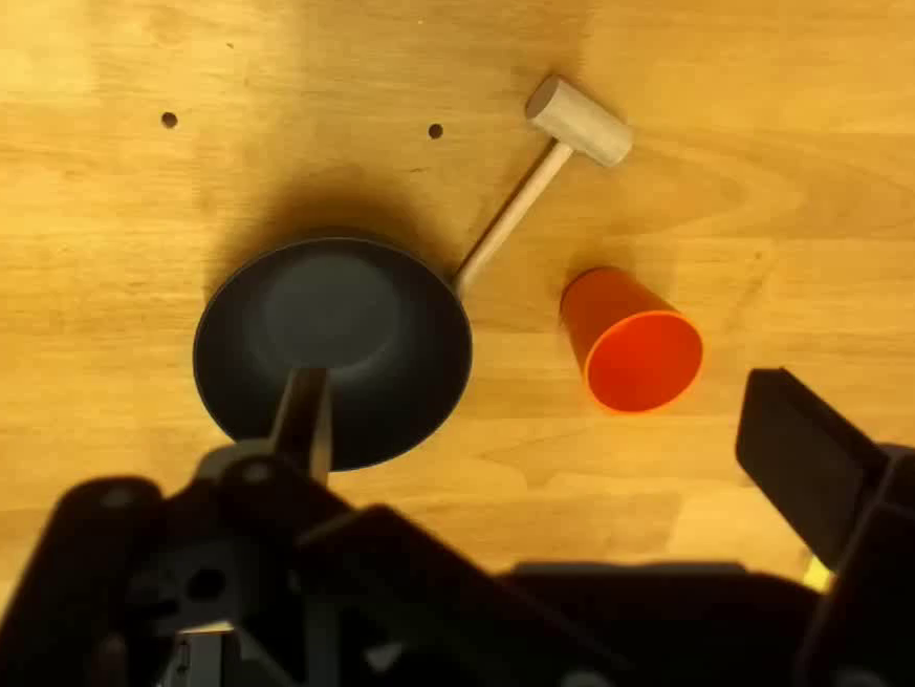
Give me the range from the camera to the cup at (637, 344). Report lengths in m. Roughly is fine.
Answer:
~0.55 meters
For my lab report, what is the width of the cup at (637, 344)? Report lengths in m. Roughly is fine.
Answer:
~0.10 meters
